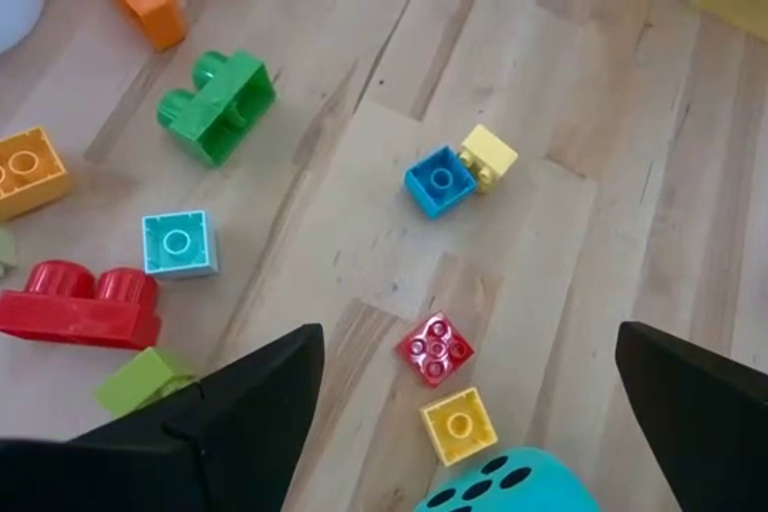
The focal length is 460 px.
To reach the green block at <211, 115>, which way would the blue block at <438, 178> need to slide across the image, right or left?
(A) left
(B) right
(A) left
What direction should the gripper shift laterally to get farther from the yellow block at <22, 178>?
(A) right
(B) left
(A) right
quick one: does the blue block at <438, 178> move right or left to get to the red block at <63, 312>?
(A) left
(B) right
(A) left
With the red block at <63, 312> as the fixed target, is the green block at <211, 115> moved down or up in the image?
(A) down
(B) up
(A) down
